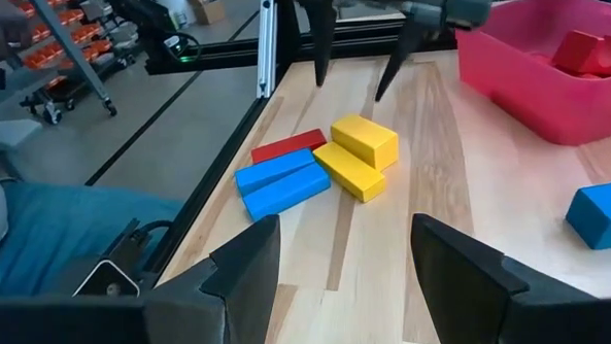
The real-world distance between the spot at (x=478, y=188) and the spot at (x=447, y=253) is approximately 214 mm.
The extra depth of the spot at (x=608, y=26) over the spot at (x=478, y=188) is 56 mm.
Looking through the camera, the spot at (x=303, y=115) is about 404 mm away.
The scene depth at the spot at (x=496, y=331) is 62 mm.
The depth of the spot at (x=173, y=68) is 599 mm.
Between the spot at (x=447, y=253) and the spot at (x=512, y=177), the one more in the foreground is the spot at (x=447, y=253).
In the real scene, the spot at (x=512, y=177) and the spot at (x=173, y=68) are separated by 556 mm, point to point.
